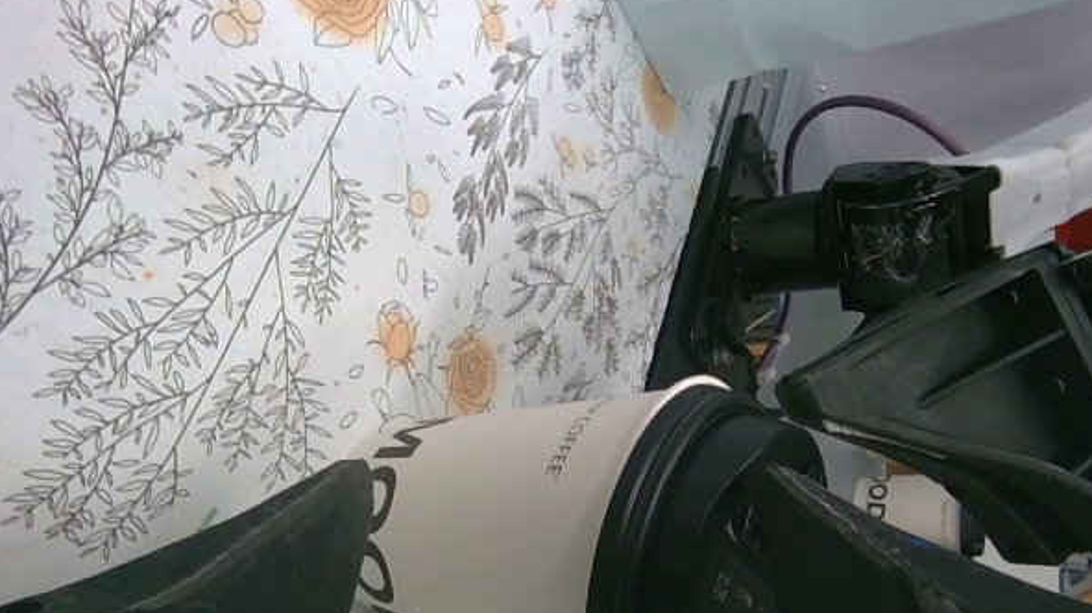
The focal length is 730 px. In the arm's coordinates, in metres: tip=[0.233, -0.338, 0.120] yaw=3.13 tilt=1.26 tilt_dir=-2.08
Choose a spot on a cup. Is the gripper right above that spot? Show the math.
Cup: pixel (514, 534)
Where the gripper would land: (564, 480)
Error right in the image ≈ 0.004 m
Error up in the image ≈ -0.013 m
Image right, in the arm's axes = (cos(yaw), sin(yaw)) = (cos(3.13), sin(3.13)) = (-1.000, 0.012)
Image up, in the arm's axes = (-sin(yaw), cos(yaw)) = (-0.012, -1.000)
Move = error right × image right + error up × image up = 0.004 × (-1.000, 0.012) + (-0.013) × (-0.012, -1.000) = (-0.004, 0.013) m
New position = tip + move = (0.233, -0.338) + (-0.004, 0.013) = (0.229, -0.325) m
Distance to move = √((-0.004)² + 0.013²) = 0.014 m
Lined up (within 0.02 m)? 0.014 < 0.02, so yes
